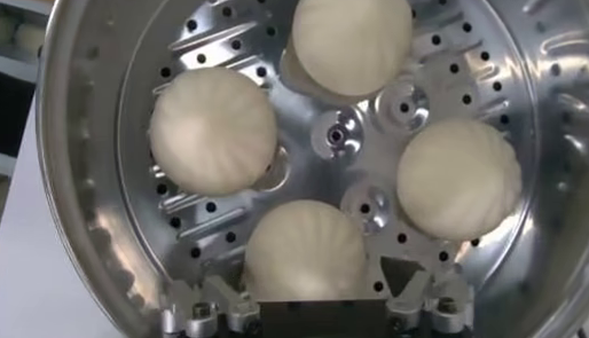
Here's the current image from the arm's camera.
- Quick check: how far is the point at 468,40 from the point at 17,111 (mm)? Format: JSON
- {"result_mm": 905}
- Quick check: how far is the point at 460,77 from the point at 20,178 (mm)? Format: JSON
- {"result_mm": 418}
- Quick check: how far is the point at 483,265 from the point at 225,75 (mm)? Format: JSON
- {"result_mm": 211}
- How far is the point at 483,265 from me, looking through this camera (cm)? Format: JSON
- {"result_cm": 25.3}
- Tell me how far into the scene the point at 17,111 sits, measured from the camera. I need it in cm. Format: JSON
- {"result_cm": 82.1}
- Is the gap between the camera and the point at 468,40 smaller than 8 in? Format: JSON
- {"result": false}
